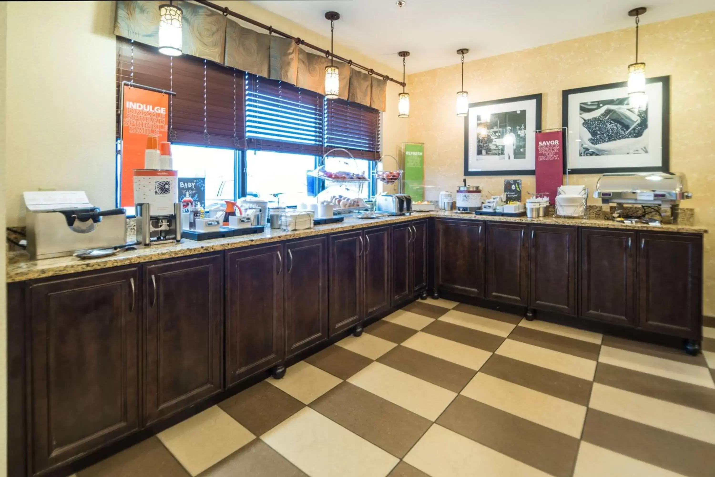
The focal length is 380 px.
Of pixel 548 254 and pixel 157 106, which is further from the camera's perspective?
pixel 548 254

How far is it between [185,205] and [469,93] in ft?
11.4

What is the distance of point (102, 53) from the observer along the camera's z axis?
216 centimetres

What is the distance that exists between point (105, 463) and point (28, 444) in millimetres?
351

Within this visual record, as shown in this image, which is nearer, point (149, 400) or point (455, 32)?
point (149, 400)

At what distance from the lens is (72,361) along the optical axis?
63.1 inches

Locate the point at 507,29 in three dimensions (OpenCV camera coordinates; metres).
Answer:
(1.39, -1.93, 3.50)

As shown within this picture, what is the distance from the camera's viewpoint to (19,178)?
6.31ft

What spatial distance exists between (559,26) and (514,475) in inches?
144

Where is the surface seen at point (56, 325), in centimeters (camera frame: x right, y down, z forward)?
(-124, 36, 155)

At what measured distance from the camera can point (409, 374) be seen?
251 centimetres

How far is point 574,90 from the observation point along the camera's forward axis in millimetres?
3758

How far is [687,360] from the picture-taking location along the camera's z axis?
108 inches

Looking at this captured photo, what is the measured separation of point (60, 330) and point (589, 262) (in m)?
3.58

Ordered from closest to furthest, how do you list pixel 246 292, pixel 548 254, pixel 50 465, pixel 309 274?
pixel 50 465 < pixel 246 292 < pixel 309 274 < pixel 548 254

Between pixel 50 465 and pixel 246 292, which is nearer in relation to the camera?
pixel 50 465

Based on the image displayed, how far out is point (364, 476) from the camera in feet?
5.47

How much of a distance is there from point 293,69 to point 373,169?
1.67 m

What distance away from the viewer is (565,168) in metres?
3.85

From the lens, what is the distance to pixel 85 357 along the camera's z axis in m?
1.64

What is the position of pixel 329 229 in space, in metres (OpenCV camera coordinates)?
(-0.20, -0.06, 2.76)

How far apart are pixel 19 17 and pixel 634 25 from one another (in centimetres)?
437

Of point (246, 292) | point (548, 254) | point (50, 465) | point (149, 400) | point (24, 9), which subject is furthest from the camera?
point (548, 254)
